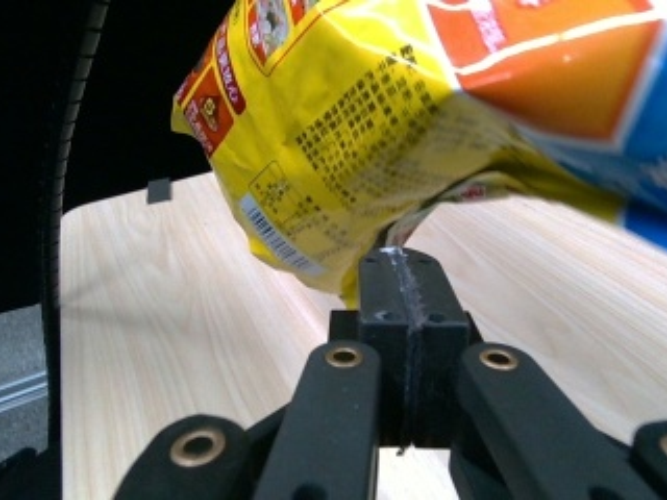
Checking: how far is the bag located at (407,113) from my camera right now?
9.5 centimetres
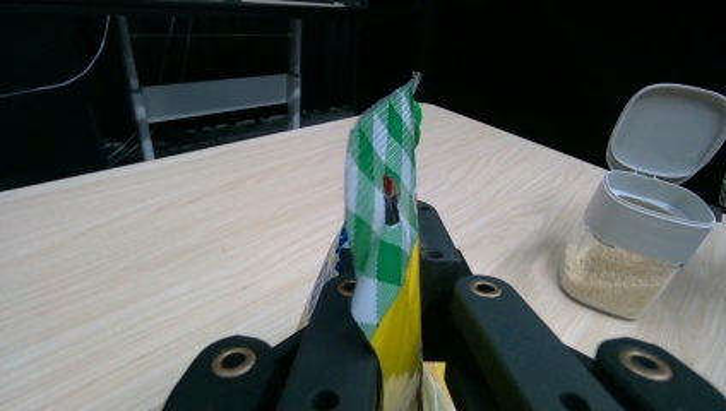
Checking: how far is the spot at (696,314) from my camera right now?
33.6 centimetres
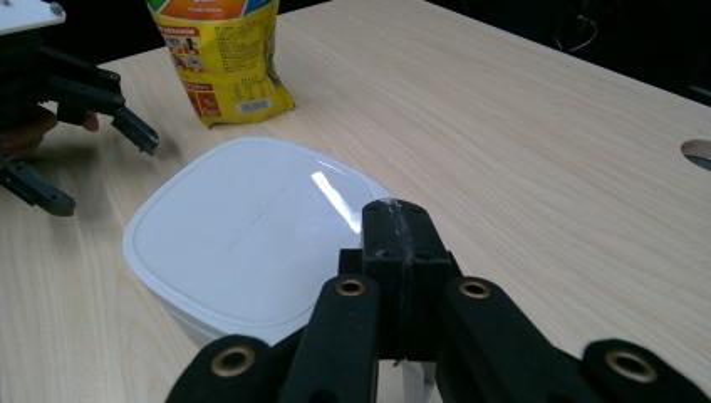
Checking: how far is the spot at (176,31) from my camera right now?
29.3 centimetres
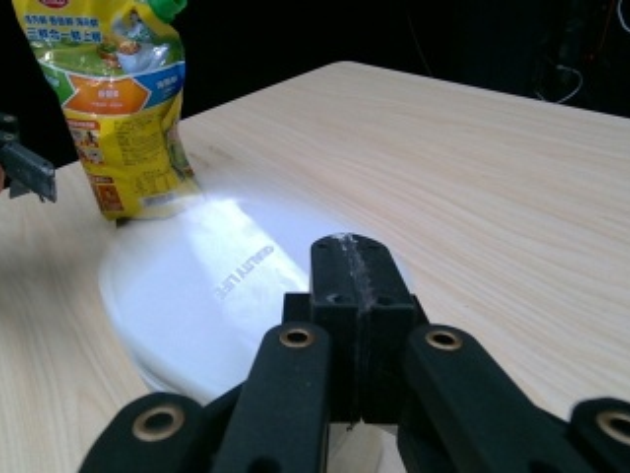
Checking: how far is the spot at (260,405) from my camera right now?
5.5 centimetres
